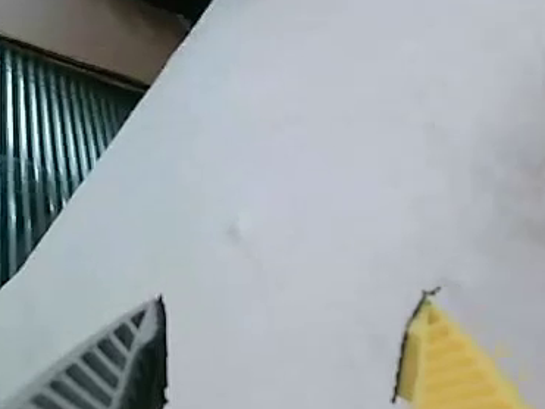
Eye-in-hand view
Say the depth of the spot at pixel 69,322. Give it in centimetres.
That's 53.8cm.
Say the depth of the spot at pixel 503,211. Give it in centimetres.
That's 28.1cm.
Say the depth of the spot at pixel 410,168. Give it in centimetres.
That's 32.6cm.
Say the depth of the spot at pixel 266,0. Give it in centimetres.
That's 47.1cm.
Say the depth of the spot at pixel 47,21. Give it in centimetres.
That's 110.8cm.
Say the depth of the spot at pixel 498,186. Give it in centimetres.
That's 28.6cm.
